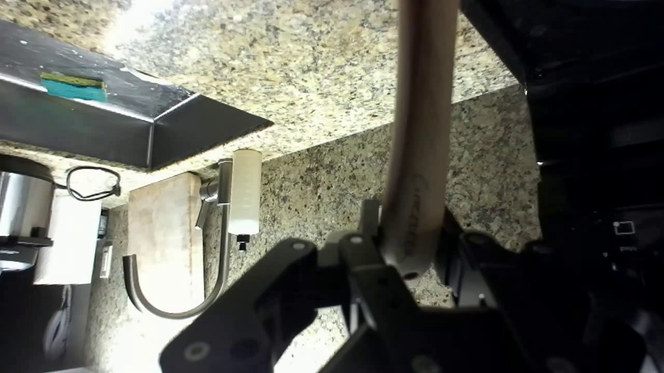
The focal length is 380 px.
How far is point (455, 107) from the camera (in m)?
0.599
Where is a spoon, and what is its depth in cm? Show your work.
Position in the image: (423, 103)
Edge pixels: (393, 137), (449, 142)
Apparent size = √((449 - 393)² + (142 - 137)²) = 56 px
Real size ≈ 2.0 cm
Distance = focal length × real size / apparent size = 380 × 2.0 / 56 = 13.6 cm
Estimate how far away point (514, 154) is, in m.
0.527
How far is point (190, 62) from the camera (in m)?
0.488
